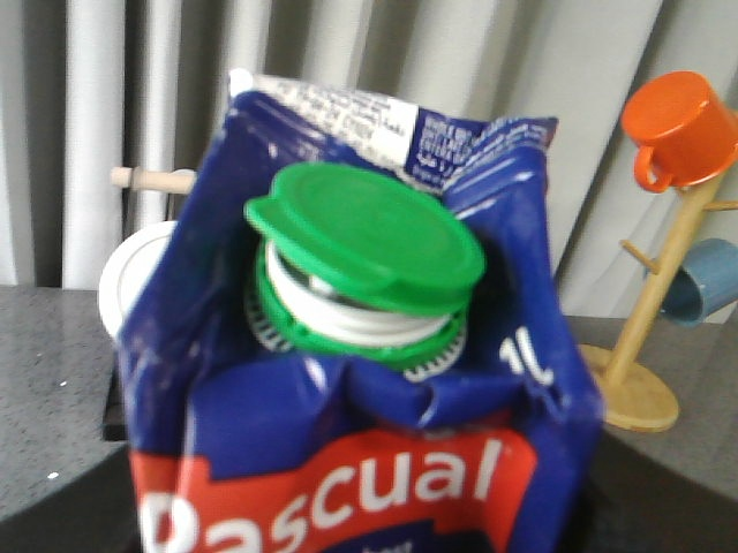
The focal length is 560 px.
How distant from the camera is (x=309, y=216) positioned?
0.071 meters

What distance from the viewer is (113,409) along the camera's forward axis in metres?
0.406

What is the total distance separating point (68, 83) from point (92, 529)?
50.1cm

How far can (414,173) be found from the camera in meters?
0.099

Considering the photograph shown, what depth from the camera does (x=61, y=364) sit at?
45.3 centimetres

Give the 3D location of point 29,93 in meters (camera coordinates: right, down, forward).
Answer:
(-0.292, -0.135, 0.489)

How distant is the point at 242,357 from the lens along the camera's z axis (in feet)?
0.219

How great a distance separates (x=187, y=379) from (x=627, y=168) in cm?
69.7

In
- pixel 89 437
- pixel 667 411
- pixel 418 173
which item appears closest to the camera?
pixel 418 173

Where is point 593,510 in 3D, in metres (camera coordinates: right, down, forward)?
(0.027, 0.031, 0.069)

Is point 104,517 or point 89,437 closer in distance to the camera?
point 104,517

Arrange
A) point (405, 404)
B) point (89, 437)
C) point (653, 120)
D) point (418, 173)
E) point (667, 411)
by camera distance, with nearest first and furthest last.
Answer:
point (405, 404)
point (418, 173)
point (89, 437)
point (653, 120)
point (667, 411)

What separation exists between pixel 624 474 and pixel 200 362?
0.179 feet

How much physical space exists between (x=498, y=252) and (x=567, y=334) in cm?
1.7

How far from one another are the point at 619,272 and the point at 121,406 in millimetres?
592

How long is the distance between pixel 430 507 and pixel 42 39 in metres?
0.544

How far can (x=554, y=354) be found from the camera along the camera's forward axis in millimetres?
64

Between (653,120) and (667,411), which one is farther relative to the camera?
(667,411)

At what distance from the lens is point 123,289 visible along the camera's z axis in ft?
1.074

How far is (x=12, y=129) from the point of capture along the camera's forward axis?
0.486 meters

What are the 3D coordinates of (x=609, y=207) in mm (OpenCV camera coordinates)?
(290, -52, 688)

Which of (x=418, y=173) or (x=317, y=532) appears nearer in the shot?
(x=317, y=532)

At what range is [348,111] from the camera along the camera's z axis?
98 millimetres
